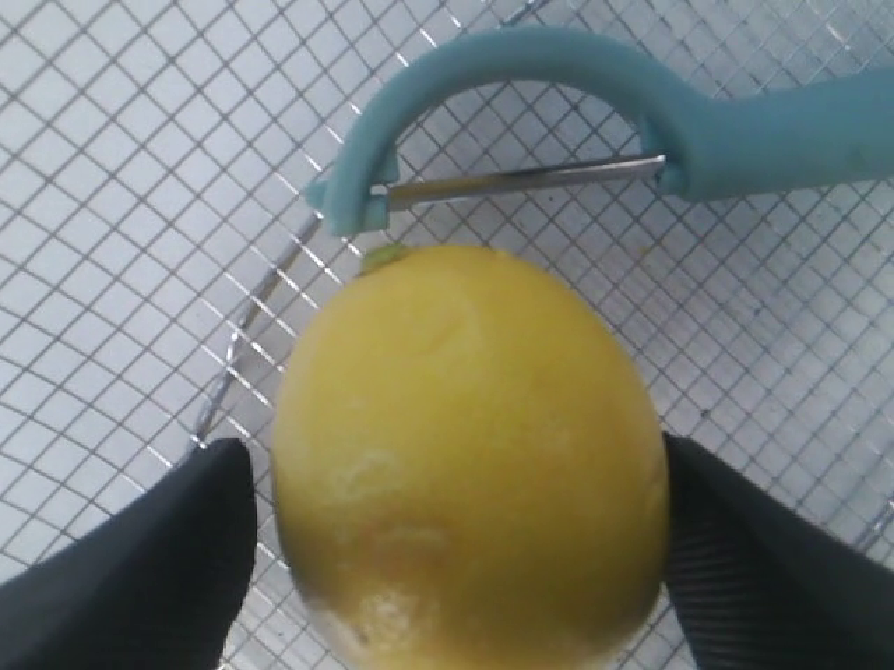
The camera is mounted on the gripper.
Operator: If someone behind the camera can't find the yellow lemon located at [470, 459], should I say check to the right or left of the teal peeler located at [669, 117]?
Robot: left
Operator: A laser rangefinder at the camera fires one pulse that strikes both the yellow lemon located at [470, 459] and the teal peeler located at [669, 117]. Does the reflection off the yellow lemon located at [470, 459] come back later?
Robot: no
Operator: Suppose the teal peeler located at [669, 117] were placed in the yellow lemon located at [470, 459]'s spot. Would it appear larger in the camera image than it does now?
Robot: yes
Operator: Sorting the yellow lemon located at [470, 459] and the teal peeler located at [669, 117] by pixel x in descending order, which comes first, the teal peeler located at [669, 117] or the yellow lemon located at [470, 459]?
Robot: the teal peeler
